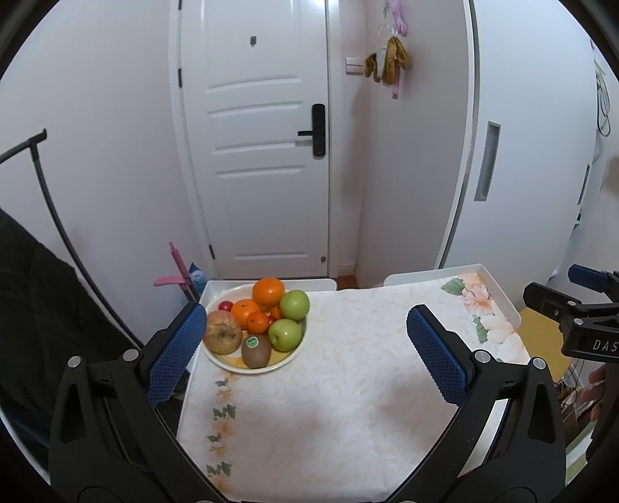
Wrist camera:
Operator: quick check: the surface at <259, 430> or the brownish apple near <223, 337> closer to cam?
Robot: The surface at <259, 430>.
Operator: does the camera sit more than 10 centimeters from the cream bowl near <286, 358>
Robot: Yes.
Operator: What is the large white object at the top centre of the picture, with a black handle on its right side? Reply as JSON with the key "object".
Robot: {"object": "door"}
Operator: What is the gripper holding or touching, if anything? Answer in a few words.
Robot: Nothing, it is empty
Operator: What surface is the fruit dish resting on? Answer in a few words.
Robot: A table with a floral cloth
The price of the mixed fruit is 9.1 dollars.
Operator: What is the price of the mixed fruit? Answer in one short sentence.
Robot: The mixed fruit costs 9.1 dollars.
